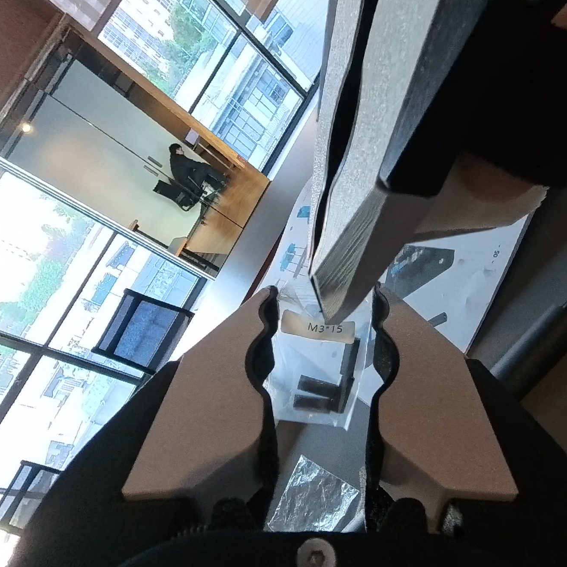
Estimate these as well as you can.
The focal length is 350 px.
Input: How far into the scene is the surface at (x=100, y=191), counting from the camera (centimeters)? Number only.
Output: 262
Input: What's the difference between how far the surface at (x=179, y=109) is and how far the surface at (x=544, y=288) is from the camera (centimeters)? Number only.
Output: 259
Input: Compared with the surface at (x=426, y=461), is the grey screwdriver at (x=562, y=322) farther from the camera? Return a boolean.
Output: true
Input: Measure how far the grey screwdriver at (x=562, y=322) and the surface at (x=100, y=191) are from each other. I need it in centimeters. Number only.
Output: 289
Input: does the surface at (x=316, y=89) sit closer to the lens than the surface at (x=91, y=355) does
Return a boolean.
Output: false
